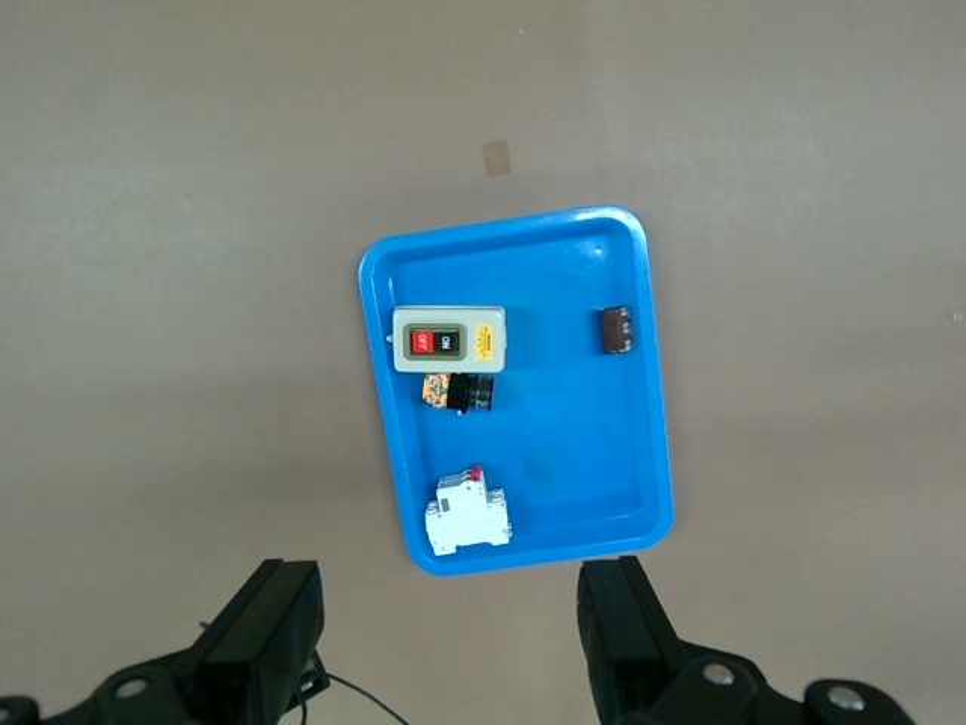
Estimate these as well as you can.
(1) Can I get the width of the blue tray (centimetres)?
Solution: 26.1
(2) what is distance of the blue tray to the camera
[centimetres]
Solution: 58.3
